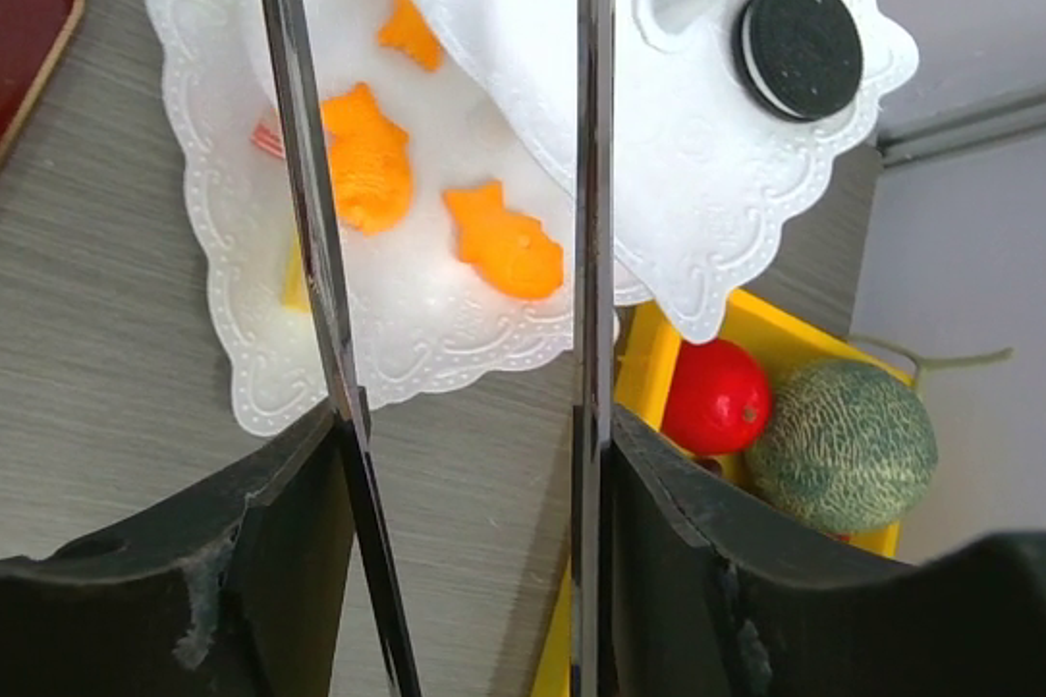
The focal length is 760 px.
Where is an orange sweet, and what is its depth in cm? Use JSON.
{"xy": [506, 246], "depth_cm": 32.6}
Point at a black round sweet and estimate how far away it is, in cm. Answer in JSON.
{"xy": [798, 35], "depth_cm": 23.4}
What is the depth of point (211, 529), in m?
0.080
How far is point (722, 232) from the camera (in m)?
0.227
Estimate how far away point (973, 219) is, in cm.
61.0
